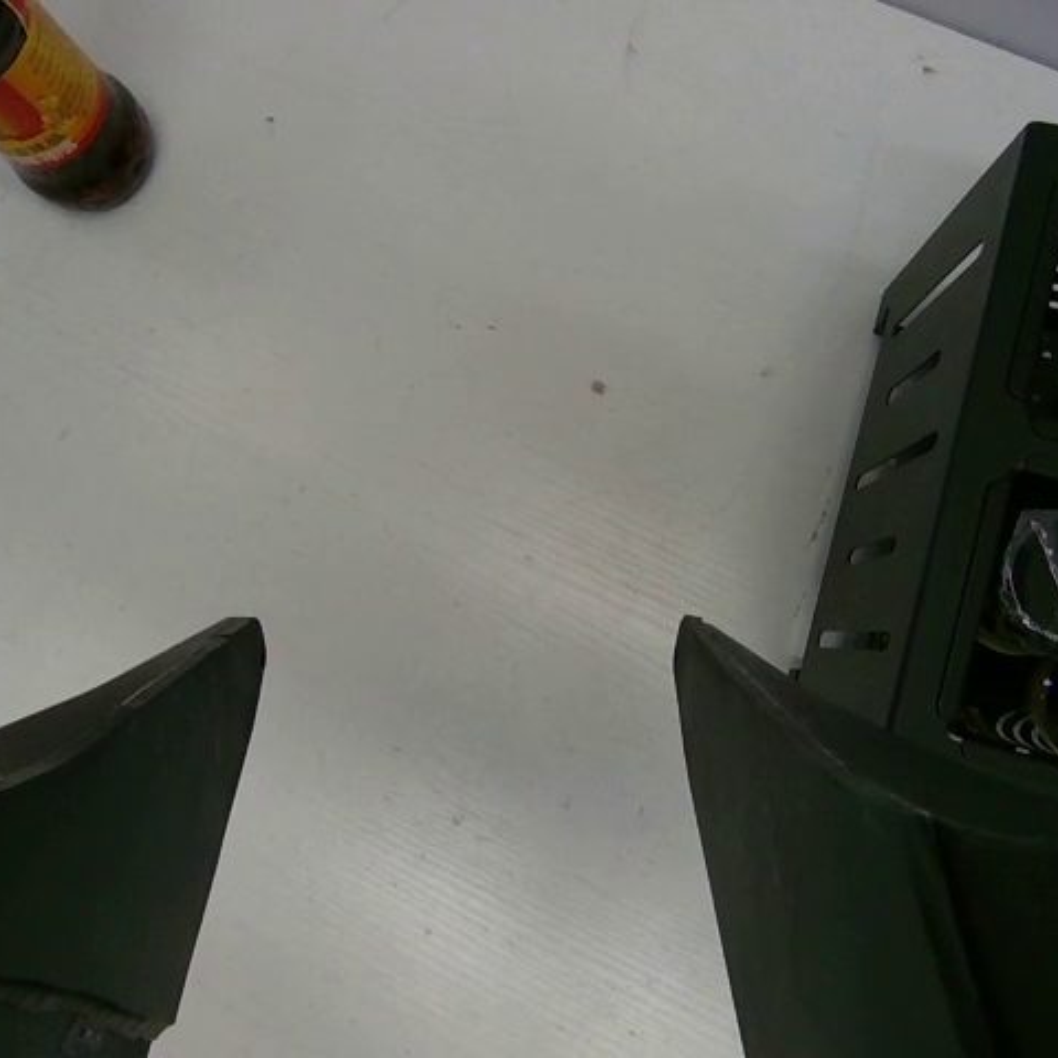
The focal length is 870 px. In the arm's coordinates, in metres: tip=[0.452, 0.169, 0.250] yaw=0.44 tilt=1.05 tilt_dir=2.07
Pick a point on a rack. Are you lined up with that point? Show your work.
Rack: pixel (944, 441)
Spot straight below the gripper: (546, 665)
Gap right in the picture ≈ 0.123 m
Gap up in the picture ≈ 0.062 m
Picture right, in the arm's axes = (cos(yaw), sin(yaw)) = (cos(0.44), sin(0.44)) = (0.905, 0.426)
Picture up, in the arm's axes = (-sin(yaw), cos(yaw)) = (-0.426, 0.905)
Move = gap right × picture right + gap up × picture up = 0.123 × (0.905, 0.426) + 0.062 × (-0.426, 0.905) = (0.085, 0.109) m
Target = tip + move = (0.452, 0.169) + (0.085, 0.109) = (0.537, 0.278) m
Distance to move = √(0.085² + 0.109²) = 0.138 m
Lined up (within 0.02 m)? 0.138 ≥ 0.02, so no
